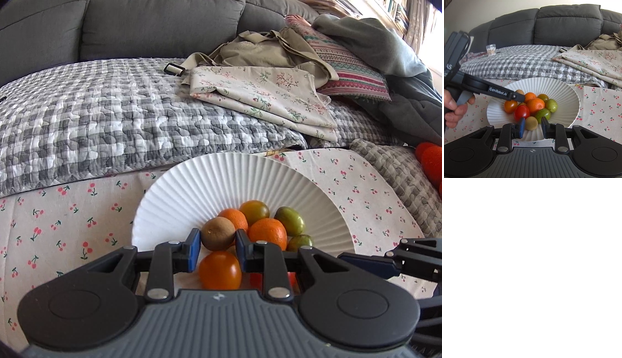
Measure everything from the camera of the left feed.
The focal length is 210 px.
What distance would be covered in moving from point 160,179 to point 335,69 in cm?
56.8

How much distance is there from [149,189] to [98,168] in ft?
0.317

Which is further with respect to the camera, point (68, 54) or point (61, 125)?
point (68, 54)

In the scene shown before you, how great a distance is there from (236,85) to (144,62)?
333mm

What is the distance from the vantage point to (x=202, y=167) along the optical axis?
0.223 m

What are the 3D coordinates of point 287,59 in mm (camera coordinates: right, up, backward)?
(202, 366, -492)

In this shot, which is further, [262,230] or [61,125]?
[61,125]

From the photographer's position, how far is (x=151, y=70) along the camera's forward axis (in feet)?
1.469

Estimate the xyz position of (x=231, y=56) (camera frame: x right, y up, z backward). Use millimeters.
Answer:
(39, 373, -510)

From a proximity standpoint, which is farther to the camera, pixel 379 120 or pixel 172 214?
pixel 379 120

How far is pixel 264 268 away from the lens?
7.9cm

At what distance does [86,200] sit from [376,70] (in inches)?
32.23

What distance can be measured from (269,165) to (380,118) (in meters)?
0.568

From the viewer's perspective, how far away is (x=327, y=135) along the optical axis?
35.6 cm

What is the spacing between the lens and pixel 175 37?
53.6cm

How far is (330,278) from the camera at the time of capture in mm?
64

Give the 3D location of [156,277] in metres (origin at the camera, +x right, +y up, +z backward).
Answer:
(-0.024, -0.036, -0.071)

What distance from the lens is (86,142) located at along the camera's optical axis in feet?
0.713

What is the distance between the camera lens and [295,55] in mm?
488

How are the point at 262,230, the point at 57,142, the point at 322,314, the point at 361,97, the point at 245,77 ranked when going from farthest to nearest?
the point at 361,97, the point at 245,77, the point at 57,142, the point at 262,230, the point at 322,314

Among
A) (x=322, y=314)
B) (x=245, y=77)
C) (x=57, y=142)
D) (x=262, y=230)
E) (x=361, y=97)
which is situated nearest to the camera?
(x=322, y=314)

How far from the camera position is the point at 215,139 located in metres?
0.280

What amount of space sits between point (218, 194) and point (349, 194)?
0.223 meters
